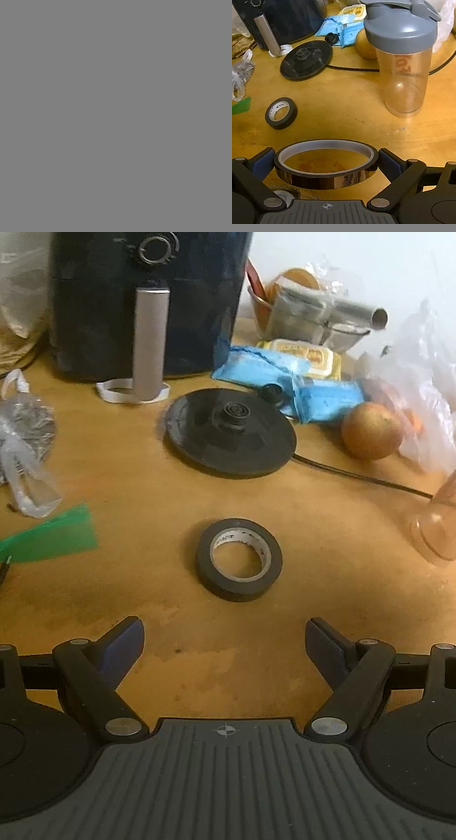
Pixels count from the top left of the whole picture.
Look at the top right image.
depth check: pixel (319, 76) vs pixel (309, 119), which is farther
=> pixel (319, 76)
depth check: pixel (272, 65) vs pixel (424, 68), which is farther
=> pixel (272, 65)
depth check: pixel (369, 121) vs pixel (384, 79), which is farther
=> pixel (369, 121)
I want to know how far pixel (417, 110) is from the camera. I need it in cm.
=> 29.8
